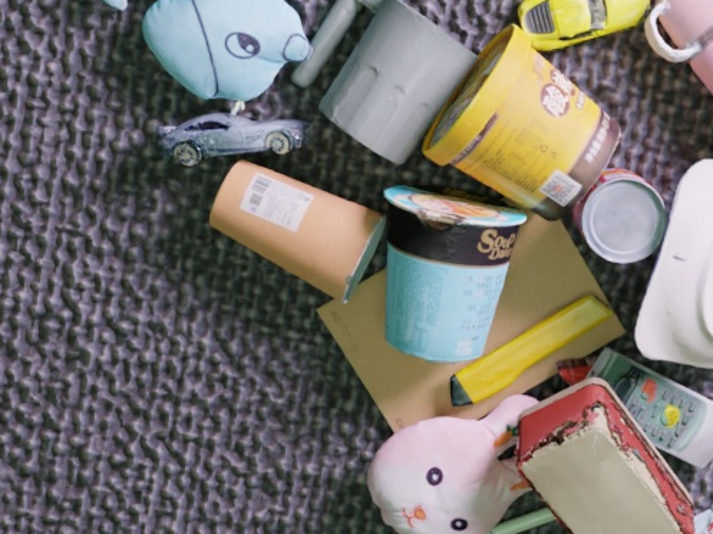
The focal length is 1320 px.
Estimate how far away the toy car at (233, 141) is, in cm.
102.6
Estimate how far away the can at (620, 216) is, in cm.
103.0
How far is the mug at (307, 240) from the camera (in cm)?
103.5
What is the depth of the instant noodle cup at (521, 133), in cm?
100.7
